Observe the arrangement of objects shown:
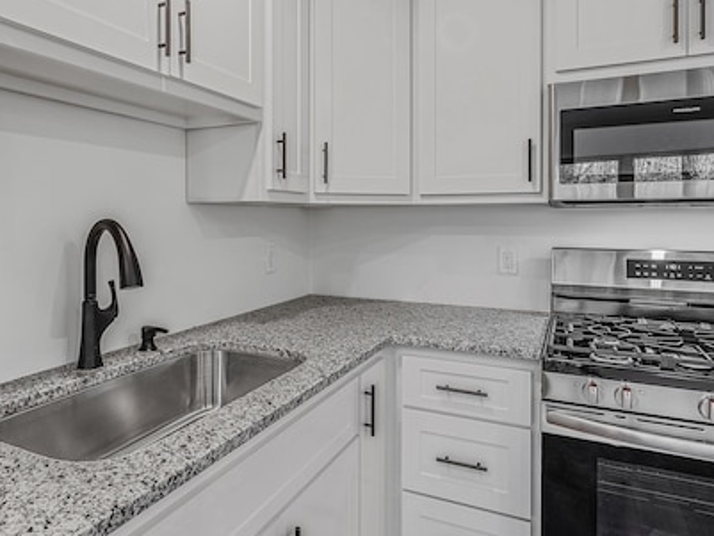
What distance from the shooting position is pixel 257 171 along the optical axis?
1745 millimetres

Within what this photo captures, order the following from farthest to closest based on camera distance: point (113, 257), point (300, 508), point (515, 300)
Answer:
point (515, 300) → point (113, 257) → point (300, 508)

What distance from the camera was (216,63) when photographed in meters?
1.46

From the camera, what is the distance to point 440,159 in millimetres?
2121

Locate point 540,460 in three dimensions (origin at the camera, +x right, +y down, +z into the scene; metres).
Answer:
(0.53, 0.56, 1.65)

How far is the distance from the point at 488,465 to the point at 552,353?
417 mm

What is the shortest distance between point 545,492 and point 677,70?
136cm

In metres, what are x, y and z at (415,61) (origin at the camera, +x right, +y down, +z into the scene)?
(0.23, -0.83, 2.14)

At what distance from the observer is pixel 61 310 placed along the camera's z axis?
1.40 m

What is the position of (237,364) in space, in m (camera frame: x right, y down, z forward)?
(-0.37, 0.29, 1.67)

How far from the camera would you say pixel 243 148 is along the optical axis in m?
1.75

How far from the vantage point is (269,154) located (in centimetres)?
174

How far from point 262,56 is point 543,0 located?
3.41ft

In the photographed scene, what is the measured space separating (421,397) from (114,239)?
107 centimetres

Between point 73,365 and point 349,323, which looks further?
point 349,323

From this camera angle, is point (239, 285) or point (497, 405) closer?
point (497, 405)

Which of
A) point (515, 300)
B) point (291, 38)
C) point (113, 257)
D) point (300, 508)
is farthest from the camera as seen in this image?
point (515, 300)

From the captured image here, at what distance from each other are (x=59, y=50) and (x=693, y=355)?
1.78 m

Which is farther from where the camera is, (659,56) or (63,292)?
(659,56)

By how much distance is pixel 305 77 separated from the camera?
75.8 inches

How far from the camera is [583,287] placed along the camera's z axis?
2.14 meters

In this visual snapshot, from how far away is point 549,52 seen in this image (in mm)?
1890

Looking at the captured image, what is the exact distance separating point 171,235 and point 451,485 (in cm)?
122
